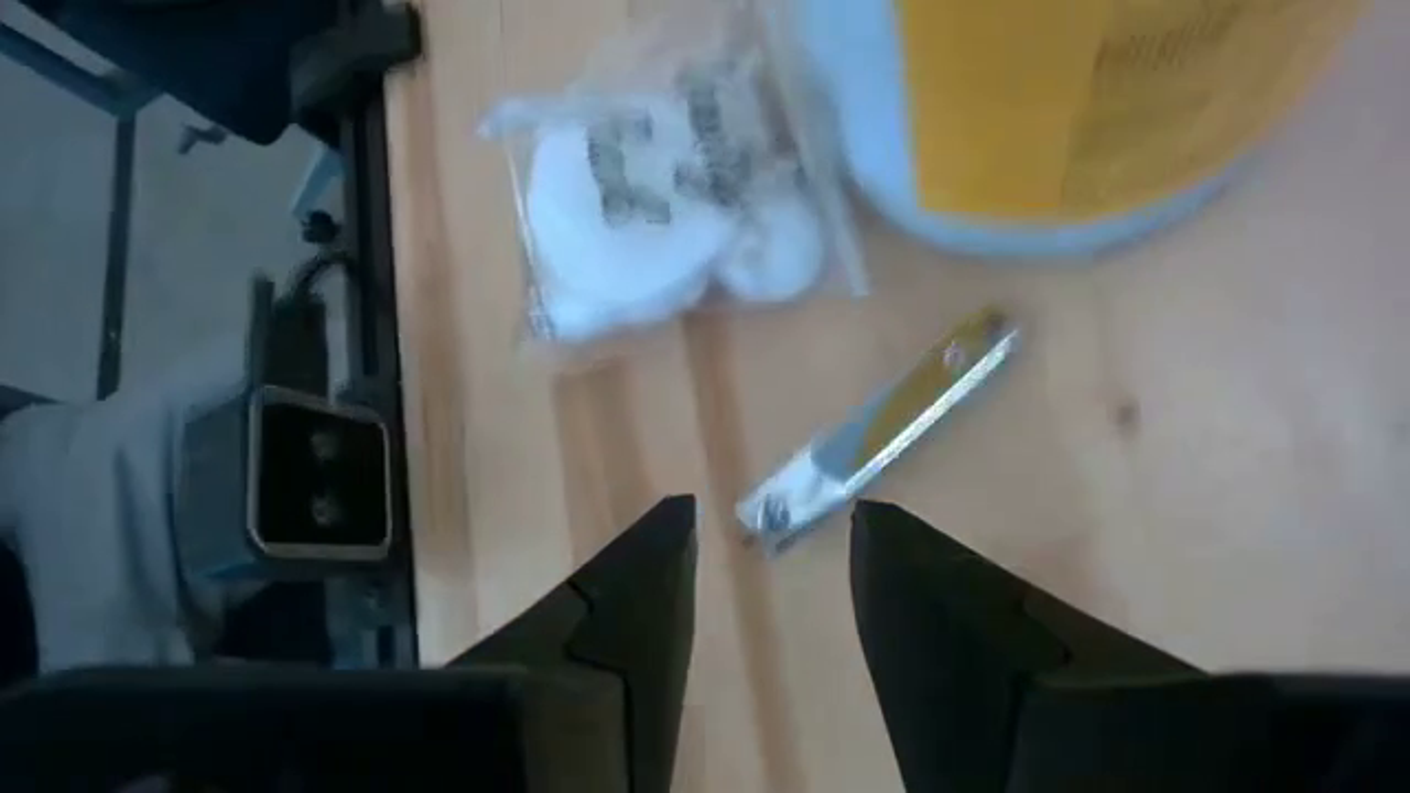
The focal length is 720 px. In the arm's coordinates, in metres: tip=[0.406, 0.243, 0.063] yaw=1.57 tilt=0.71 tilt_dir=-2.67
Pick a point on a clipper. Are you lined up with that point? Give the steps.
Clipper: at (877, 430)
Going straight down, the gripper lands at: (854, 547)
Error right in the image ~ 0.007 m
Error up in the image ~ 0.027 m
Image right, in the arm's axes = (cos(yaw), sin(yaw)) = (cos(1.57), sin(1.57)) = (0.001, 1.000)
Image up, in the arm's axes = (-sin(yaw), cos(yaw)) = (-1.000, 0.001)
Move = error right * image right + error up * image up = 0.007 * (0.001, 1.000) + 0.027 * (-1.000, 0.001) = (-0.027, 0.007) m
Target = tip + move = (0.406, 0.243) + (-0.027, 0.007) = (0.379, 0.250) m
Distance to move = sqrt((-0.027)**2 + 0.007**2) = 0.028 m
Lined up (within 0.02 m)? 0.028 >= 0.02, so no
